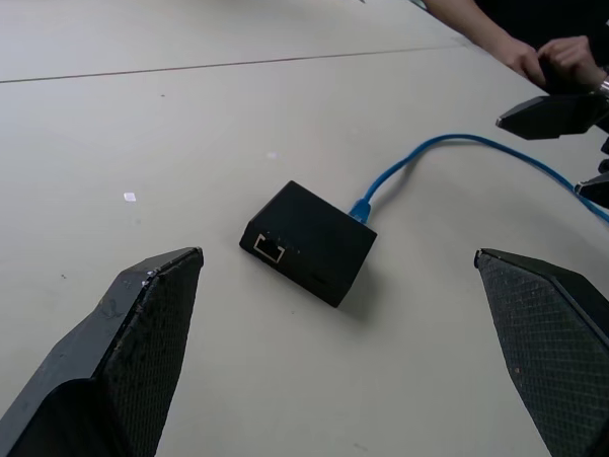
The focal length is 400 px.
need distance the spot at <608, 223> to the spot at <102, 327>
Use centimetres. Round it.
About 43 cm
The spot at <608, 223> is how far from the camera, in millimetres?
About 361 mm
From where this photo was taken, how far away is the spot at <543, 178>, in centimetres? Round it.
About 38 cm
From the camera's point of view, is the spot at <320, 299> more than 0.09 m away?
Yes
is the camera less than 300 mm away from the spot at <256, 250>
Yes
